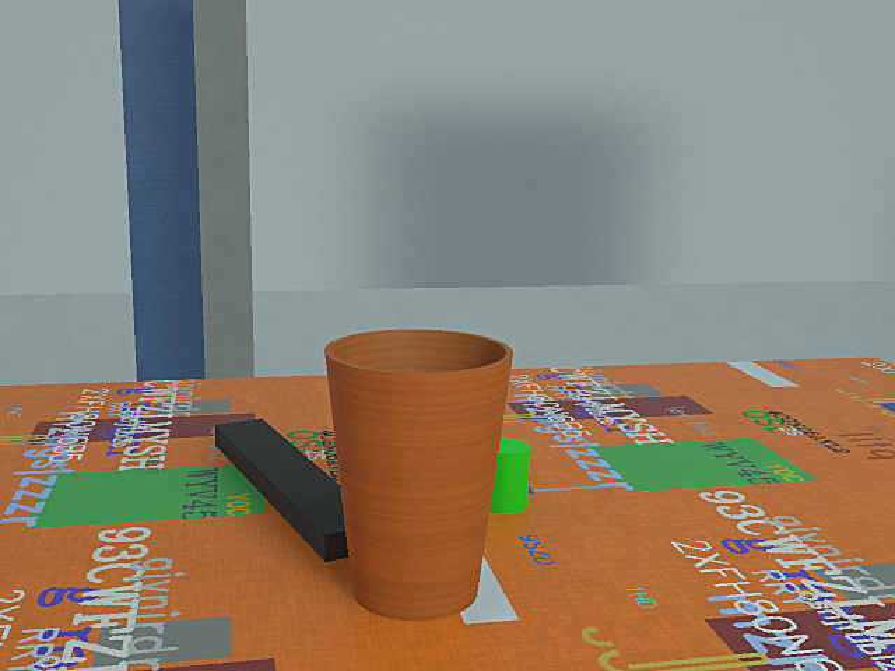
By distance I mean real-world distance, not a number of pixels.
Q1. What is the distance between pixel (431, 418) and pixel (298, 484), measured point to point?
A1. 16.5 centimeters

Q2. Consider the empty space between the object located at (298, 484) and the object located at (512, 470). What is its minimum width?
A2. 7.0 centimeters

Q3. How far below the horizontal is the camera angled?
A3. 13 degrees

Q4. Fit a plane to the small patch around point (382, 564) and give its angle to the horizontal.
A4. 84 degrees

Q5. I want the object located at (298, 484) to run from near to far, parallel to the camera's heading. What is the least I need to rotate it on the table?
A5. 29 degrees

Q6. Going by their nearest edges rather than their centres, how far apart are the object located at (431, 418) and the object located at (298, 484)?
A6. 1.5 centimeters

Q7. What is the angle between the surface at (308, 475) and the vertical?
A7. 90 degrees

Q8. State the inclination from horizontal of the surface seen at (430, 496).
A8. 84 degrees

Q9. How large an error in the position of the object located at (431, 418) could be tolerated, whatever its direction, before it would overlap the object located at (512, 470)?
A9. 6.6 centimeters

